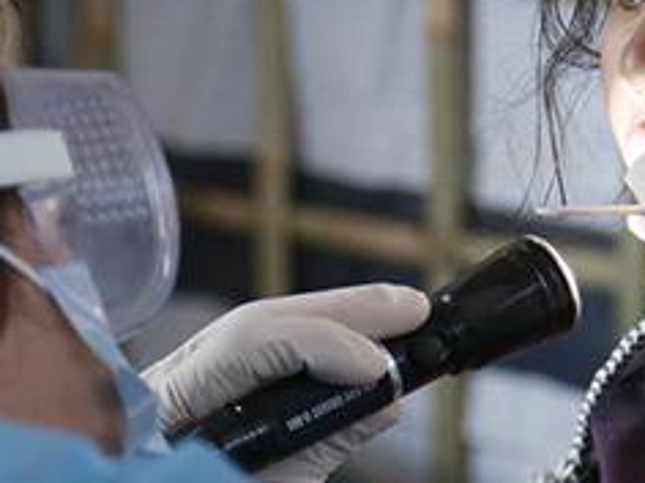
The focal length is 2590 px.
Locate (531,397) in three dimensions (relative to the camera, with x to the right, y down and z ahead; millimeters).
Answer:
(256, 191, 3171)

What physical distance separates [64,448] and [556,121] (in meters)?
0.86

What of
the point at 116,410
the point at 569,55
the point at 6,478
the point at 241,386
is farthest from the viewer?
the point at 569,55

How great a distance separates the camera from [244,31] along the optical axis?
347cm

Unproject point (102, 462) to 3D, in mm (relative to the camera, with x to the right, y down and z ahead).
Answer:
(-70, 70, 835)

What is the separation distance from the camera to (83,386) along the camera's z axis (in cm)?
101

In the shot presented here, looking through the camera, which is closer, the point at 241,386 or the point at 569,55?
the point at 241,386

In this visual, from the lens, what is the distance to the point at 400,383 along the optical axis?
131cm

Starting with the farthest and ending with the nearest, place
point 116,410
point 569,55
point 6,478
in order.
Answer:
point 569,55 → point 116,410 → point 6,478

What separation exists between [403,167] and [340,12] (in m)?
0.22

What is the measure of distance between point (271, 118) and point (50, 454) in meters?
2.60

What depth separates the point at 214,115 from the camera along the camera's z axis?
354 cm

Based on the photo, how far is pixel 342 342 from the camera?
127cm

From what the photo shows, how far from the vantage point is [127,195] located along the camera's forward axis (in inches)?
45.7

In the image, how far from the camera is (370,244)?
11.0ft

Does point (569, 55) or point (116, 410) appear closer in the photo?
point (116, 410)

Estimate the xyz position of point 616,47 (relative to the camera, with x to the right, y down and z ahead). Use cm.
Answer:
(15, -10, 133)

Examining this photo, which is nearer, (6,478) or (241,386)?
(6,478)

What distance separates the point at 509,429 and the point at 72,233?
2153mm

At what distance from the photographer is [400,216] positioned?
333 centimetres

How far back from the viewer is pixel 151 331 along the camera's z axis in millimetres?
3660

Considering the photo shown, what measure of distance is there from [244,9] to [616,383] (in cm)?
206

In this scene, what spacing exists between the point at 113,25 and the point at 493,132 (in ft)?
2.41
